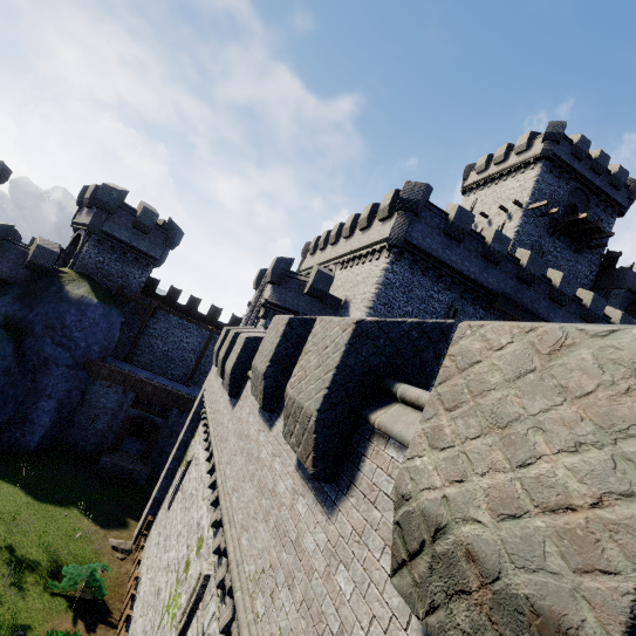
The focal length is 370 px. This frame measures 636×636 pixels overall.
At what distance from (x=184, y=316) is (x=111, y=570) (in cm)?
2014

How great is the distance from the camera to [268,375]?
22.7 feet

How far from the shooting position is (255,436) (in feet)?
24.3

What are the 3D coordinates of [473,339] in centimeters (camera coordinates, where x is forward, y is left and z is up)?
(243, -99, -13)

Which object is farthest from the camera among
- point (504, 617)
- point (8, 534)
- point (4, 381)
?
point (4, 381)

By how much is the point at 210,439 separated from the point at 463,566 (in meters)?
11.7

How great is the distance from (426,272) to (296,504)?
20.1 meters

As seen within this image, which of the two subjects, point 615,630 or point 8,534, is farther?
point 8,534

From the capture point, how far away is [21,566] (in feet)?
45.4

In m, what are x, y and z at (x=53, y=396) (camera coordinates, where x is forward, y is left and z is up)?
(22.35, 16.27, -4.81)

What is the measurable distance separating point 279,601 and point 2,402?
23.8m

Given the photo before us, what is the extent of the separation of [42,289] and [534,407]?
29456mm

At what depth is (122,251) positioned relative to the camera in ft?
93.3

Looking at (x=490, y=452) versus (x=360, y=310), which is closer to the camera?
(x=490, y=452)

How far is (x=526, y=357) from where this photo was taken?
2020 millimetres

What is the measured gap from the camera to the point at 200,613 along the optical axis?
7.32 metres

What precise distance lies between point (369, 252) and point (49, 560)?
2221cm

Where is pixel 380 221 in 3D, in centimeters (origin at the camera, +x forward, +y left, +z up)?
(2481, -404, 632)

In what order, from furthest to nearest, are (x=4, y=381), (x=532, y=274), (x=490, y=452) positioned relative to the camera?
(x=532, y=274)
(x=4, y=381)
(x=490, y=452)

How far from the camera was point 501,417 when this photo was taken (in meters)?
1.99

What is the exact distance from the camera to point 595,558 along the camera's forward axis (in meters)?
1.39

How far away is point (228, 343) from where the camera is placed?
13.5 meters
